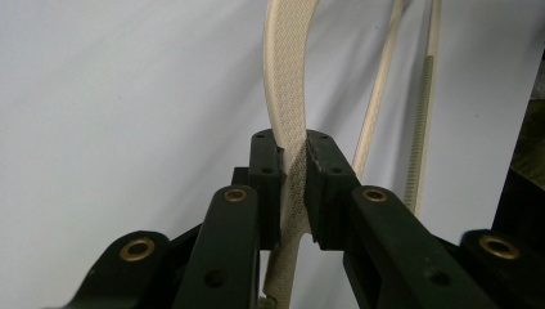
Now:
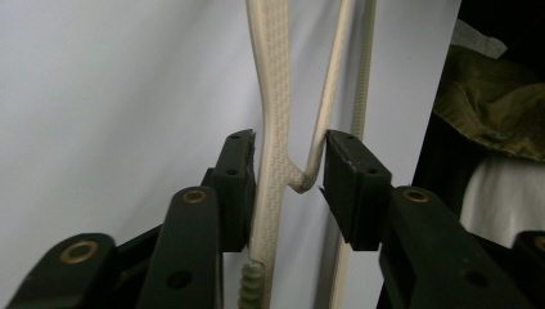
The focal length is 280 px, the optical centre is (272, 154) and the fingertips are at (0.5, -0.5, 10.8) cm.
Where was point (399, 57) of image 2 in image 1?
[465, 114]
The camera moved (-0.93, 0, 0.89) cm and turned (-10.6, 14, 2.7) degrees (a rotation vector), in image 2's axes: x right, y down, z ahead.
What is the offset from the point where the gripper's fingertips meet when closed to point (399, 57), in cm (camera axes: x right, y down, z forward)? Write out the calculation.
Match in image 1: (465, 114)
Lens distortion: small, but the shift is too small to rely on once the turn is undone
Depth by eye ≈ 19.5 cm
Right of the camera = (x − centre x) × depth ÷ focal length = (399 − 272) × 19.5 ÷ 280 = 8.8 cm
Down from the camera = (y − centre y) × depth ÷ focal length = (57 − 154) × 19.5 ÷ 280 = -6.8 cm
Offset = (right, down, depth) − fingertips = (8.8, -6.8, 19.5) − (0.5, -0.5, 10.8) = (8.3, -6.3, 8.7) cm
If I closed now, would that point be between the fingertips? no
